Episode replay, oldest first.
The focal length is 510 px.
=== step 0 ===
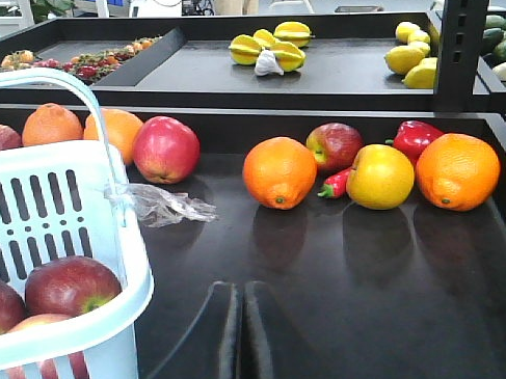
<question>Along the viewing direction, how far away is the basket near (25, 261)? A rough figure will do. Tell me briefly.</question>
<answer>That's 51 cm.</answer>
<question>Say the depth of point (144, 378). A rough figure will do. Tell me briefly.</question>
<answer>The camera is 43 cm from point (144, 378).</answer>
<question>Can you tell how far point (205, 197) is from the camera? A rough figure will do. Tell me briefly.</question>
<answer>That's 72 cm.</answer>
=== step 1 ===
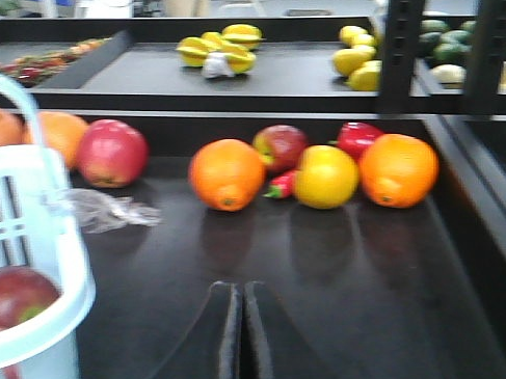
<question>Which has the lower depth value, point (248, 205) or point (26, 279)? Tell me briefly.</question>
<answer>Point (26, 279) is in front.</answer>
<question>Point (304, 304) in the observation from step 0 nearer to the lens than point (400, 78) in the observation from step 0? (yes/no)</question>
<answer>Yes</answer>
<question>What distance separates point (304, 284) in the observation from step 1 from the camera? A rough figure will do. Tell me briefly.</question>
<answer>The camera is 55 cm from point (304, 284) in the observation from step 1.</answer>
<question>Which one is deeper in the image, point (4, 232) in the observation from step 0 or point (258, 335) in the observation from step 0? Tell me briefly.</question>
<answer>Point (4, 232) in the observation from step 0 is farther.</answer>
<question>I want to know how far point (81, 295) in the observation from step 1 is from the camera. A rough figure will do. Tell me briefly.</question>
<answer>30 cm.</answer>
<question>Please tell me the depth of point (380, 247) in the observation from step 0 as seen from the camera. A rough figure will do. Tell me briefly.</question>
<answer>I'd estimate 59 cm.</answer>
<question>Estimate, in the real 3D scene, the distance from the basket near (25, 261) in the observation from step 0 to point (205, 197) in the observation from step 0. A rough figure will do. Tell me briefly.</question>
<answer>~27 cm</answer>
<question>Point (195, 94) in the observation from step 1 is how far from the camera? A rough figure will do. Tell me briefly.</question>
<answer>About 90 cm.</answer>
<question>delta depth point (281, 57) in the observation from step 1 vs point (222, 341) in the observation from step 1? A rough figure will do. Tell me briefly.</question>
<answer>130 cm, approximately.</answer>
